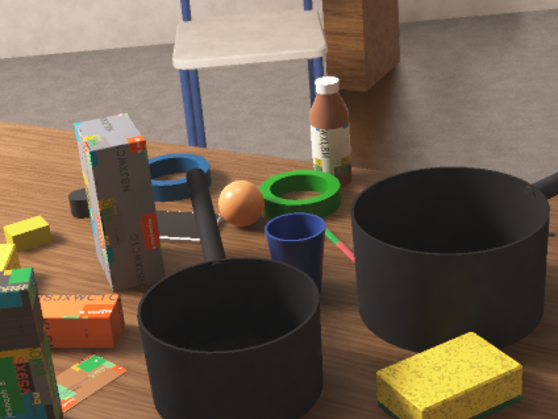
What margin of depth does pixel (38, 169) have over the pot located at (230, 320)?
0.458 m
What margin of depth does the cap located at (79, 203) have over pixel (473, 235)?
0.188 m
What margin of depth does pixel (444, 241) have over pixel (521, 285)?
0.174 m
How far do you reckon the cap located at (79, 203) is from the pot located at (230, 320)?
0.377 m
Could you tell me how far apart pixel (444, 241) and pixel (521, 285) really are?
0.185 m
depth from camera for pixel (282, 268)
1.072 m
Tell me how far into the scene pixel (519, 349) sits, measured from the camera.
1.072 m
